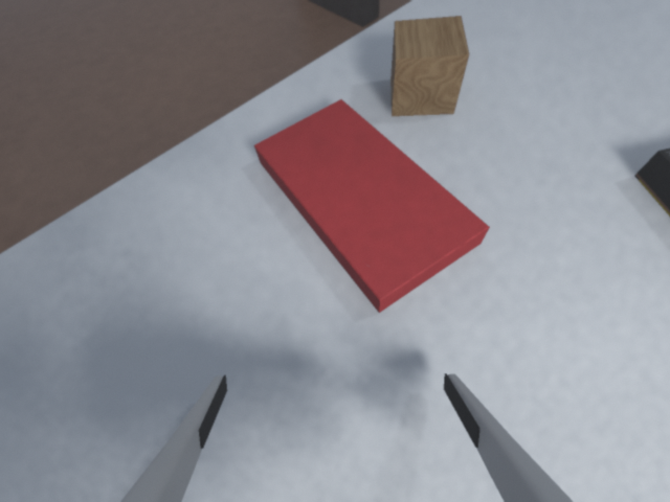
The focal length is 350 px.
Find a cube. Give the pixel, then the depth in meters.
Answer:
[427, 66], 0.251 meters

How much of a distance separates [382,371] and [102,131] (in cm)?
160.9

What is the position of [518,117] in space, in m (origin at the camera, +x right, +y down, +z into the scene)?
(0.139, -0.101, 0.276)

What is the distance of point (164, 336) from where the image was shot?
0.21 meters

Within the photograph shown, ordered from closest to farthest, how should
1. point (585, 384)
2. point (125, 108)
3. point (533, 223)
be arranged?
1. point (585, 384)
2. point (533, 223)
3. point (125, 108)

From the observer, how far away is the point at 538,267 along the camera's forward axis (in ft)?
0.70

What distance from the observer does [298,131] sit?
259 mm

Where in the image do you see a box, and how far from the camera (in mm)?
(370, 202), 222 mm

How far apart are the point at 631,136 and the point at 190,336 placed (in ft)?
1.07

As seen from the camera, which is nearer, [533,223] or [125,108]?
[533,223]

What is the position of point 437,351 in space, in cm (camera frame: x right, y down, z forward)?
(5.5, 5.5, 19.4)

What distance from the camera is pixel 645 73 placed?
0.949 feet

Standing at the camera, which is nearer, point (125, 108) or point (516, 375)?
point (516, 375)

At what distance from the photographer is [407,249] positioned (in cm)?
20.3

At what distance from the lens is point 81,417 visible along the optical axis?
18.8 centimetres

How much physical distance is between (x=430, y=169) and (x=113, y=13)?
2.39 metres

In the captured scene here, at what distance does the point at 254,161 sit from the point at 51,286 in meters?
0.17

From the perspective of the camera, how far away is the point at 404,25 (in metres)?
0.27

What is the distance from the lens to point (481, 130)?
27.3cm
